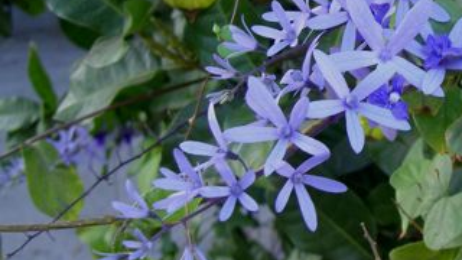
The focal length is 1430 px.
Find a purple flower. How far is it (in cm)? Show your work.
Location: (276, 126)
Edges: (247, 104), (319, 155)
Apparent size = √((319 − 247)² + (155 − 104)²) = 88 px
Actual size ≈ 3.0 cm
Distance from the camera = focal length × actual size ÷ apparent size = 1430 × 3.0 ÷ 88 = 48.8 cm
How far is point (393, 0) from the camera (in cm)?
50.3
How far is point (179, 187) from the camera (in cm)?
51.5
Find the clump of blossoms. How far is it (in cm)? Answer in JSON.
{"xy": [360, 41], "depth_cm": 51.8}
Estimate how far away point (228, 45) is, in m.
0.531
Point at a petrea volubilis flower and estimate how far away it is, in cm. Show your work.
Location: (301, 188)
Edges: (302, 162), (311, 231)
Apparent size = √((311 − 302)² + (231 − 162)²) = 70 px
Actual size ≈ 2.5 cm
Distance from the camera = focal length × actual size ÷ apparent size = 1430 × 2.5 ÷ 70 = 51.1 cm
